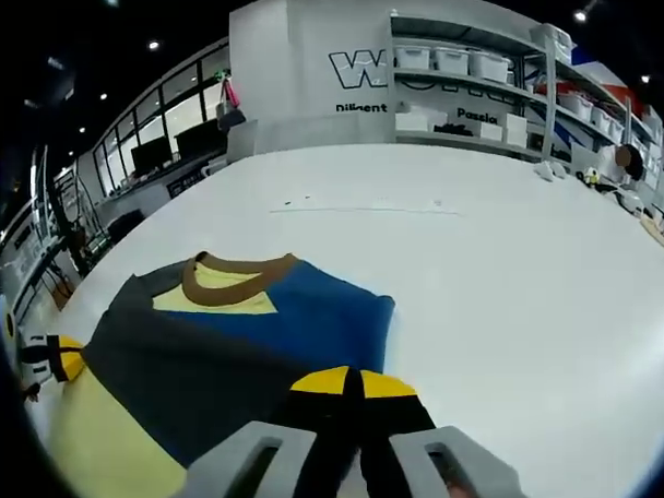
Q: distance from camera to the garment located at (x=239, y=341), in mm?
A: Looks like 145 millimetres.
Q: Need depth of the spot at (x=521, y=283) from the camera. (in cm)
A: Roughly 15.9 centimetres from the viewpoint.
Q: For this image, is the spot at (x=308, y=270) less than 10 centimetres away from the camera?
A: no
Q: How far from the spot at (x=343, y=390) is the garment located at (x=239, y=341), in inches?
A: It's about 3.8 inches.
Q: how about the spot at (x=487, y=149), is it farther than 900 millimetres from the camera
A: yes
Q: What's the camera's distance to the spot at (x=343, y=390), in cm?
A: It's roughly 7.8 centimetres from the lens.
